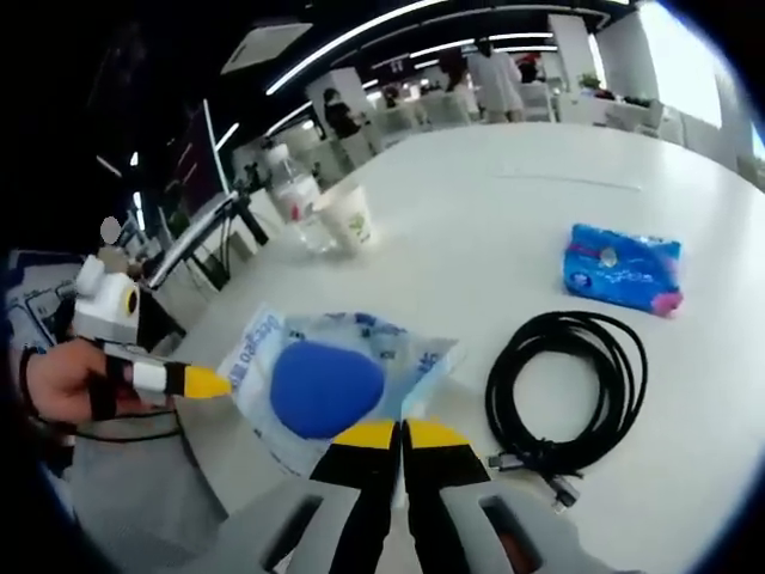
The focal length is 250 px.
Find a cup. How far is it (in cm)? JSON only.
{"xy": [341, 208], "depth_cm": 28.0}
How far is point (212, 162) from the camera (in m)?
0.367
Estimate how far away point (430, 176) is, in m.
0.468
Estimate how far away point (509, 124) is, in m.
0.686
